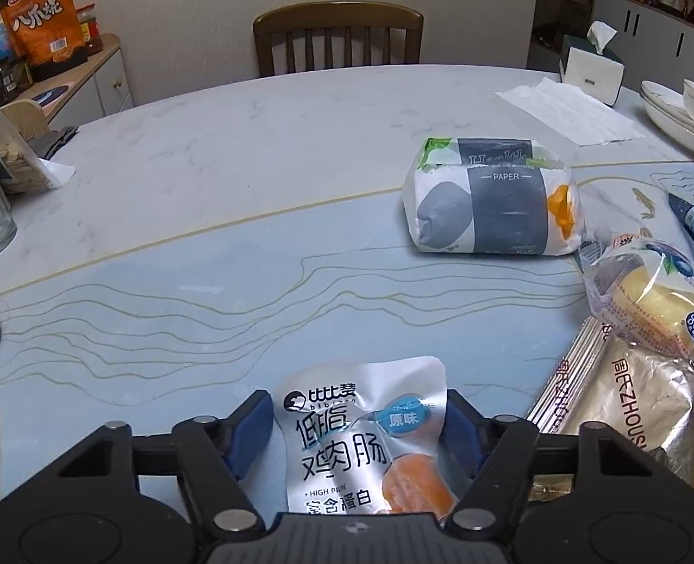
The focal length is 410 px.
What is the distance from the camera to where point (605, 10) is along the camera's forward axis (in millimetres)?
1704

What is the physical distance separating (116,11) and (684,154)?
1.221m

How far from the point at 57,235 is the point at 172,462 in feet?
0.862

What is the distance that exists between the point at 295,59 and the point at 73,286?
1011 millimetres

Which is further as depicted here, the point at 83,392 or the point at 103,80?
the point at 103,80

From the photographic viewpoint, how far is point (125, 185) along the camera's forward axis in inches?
11.84

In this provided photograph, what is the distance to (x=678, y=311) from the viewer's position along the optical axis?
0.146 metres

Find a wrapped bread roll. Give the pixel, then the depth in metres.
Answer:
(648, 299), 0.157 metres

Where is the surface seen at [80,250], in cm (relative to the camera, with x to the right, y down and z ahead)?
(-18.9, -2.5, 24.4)

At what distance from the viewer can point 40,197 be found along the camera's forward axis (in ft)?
0.998

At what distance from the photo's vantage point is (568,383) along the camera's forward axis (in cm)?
14.9

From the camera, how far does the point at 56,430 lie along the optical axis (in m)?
0.151

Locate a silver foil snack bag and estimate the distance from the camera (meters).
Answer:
(632,408), 0.119 meters

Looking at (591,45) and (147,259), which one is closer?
(147,259)

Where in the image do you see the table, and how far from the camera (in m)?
[251, 169], 0.304 m

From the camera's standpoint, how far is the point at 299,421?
14.3cm

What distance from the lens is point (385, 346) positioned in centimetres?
18.7

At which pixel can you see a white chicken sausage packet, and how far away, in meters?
(366, 446), 0.132 meters

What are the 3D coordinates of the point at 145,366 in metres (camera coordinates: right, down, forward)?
(-0.099, 0.040, 0.179)

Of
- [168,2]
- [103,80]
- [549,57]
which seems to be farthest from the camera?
[549,57]

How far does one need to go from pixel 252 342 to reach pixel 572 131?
1.300 ft
